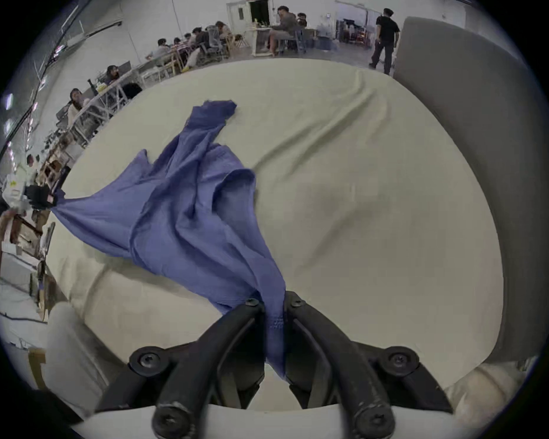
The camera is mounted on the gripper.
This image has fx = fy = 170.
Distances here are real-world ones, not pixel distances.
The Euclidean distance from point (155, 96) to point (308, 93) measures 35.1 inches.
The Euclidean distance from point (329, 147) to point (390, 159) measures 5.4 inches.
The Euclidean distance from point (271, 86) to point (319, 173) measures 17.6 inches.
The z-distance from the camera to point (203, 218) is 6.7 inches.
Point (329, 147) sits 11.8 inches from the camera.
In terms of distance to the camera, between point (308, 93) and point (319, 173) the larger belongs to point (308, 93).
